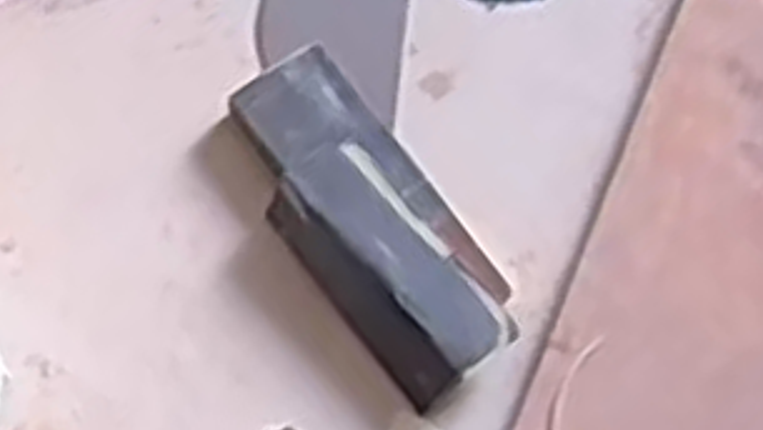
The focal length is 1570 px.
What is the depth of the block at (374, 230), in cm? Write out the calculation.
Opposite edges: (250, 79), (476, 370)
Physical size ≈ 16.6 cm
Size in pixels = √((476 - 250)² + (370 - 79)²) = 368 px
Depth = focal length × physical size / size in pixels = 1570 × 16.6 / 368 = 70.8 cm
